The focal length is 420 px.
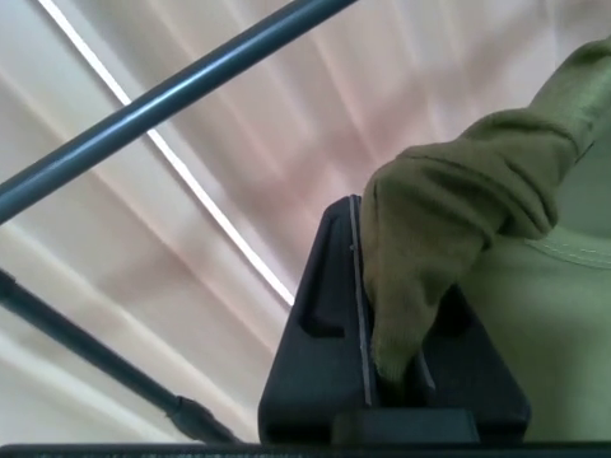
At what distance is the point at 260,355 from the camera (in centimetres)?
88.4

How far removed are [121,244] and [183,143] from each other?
19.1 centimetres

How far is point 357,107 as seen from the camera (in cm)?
62.7

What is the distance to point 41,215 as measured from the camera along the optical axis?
0.58 meters

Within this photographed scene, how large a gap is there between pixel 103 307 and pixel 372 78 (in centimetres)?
55.1

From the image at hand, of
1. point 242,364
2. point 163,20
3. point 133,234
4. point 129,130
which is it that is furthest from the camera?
point 242,364

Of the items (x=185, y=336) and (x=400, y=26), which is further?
(x=185, y=336)

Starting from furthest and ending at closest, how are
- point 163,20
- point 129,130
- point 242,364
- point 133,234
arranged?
point 242,364
point 133,234
point 163,20
point 129,130

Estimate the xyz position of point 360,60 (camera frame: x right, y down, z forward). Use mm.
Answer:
(80, -244, 589)

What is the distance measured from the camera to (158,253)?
2.221ft

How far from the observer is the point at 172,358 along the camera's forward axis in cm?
78.0

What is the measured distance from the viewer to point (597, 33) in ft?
2.13

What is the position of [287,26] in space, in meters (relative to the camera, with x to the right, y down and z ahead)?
(-0.011, -0.126, 0.256)

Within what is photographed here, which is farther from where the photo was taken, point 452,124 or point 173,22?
point 452,124

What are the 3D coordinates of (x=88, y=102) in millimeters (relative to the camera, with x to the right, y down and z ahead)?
(-267, -157, 527)

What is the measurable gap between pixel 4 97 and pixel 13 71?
35 mm

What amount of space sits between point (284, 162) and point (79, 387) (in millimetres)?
563

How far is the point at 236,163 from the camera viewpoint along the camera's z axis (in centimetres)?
62.6

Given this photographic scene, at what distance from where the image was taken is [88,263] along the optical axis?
24.91 inches

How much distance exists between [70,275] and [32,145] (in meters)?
0.19

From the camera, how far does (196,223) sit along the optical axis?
0.66 m

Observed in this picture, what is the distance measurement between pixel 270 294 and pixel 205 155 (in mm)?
295

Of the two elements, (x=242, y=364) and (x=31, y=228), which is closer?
(x=31, y=228)
